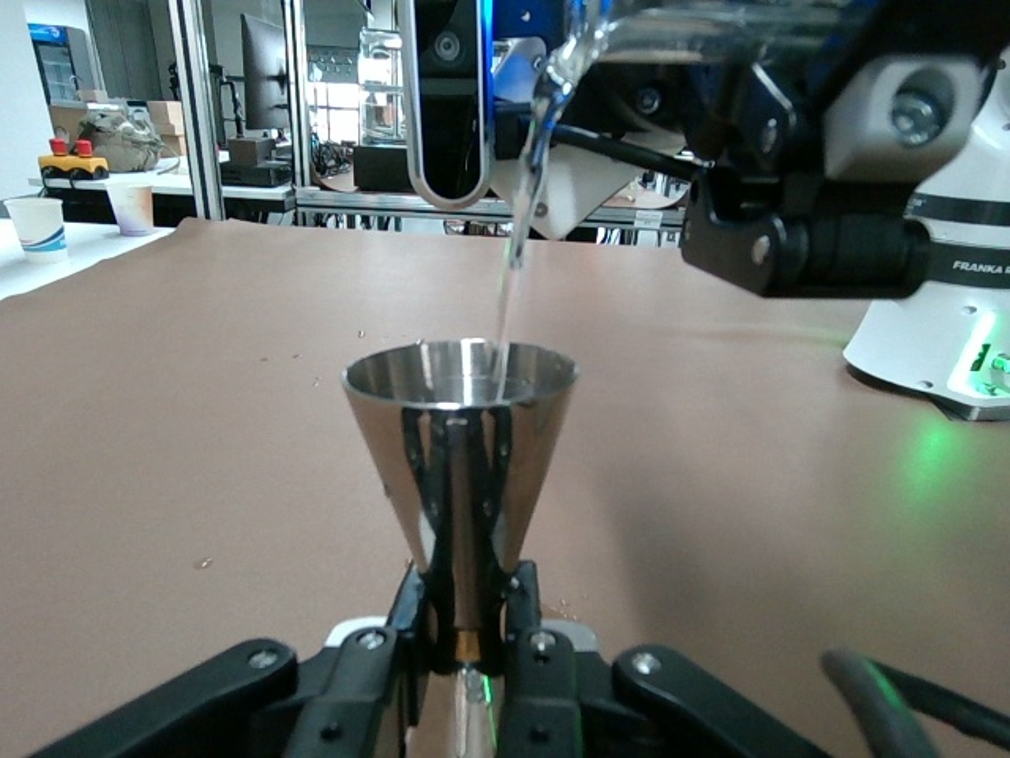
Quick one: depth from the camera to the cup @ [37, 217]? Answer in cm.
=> about 87.8 centimeters
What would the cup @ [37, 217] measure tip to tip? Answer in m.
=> about 0.091 meters
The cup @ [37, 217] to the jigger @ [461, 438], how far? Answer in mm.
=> about 1059 millimeters
